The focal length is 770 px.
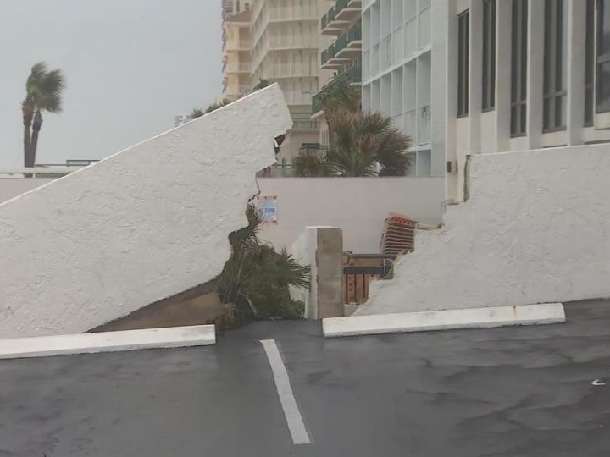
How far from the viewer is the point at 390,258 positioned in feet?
50.2

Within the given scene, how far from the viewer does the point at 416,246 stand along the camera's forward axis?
9.81 meters

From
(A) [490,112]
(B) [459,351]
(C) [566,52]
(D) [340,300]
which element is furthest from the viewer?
(A) [490,112]

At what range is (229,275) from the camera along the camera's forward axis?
31.8 ft

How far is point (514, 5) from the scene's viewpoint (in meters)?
19.2

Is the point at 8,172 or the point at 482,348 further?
the point at 482,348

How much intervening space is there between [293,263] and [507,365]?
3.75 m

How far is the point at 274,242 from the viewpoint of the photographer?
2245cm

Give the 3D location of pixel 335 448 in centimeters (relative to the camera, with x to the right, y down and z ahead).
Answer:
(21, 157, 548)

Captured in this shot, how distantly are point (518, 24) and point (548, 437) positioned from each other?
50.5 ft

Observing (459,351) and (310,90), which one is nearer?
(459,351)

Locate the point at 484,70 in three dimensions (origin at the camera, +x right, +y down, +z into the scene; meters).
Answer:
(4.98, -4.40, 21.51)

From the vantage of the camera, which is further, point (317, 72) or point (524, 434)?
point (317, 72)

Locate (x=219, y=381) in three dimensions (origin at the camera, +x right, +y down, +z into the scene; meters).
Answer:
(-0.81, 1.44, 7.19)

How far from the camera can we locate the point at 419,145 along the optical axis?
30.2m

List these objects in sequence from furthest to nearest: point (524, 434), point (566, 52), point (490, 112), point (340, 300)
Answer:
point (490, 112) → point (566, 52) → point (340, 300) → point (524, 434)

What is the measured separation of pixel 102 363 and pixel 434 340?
11.8 ft

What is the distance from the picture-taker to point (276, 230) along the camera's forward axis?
22.5 metres

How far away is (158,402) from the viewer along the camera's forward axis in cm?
655

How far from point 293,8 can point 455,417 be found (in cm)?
6346

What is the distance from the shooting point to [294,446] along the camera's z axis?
5.55 m

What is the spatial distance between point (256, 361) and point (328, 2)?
58.5 meters

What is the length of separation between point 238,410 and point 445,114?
20.5 metres
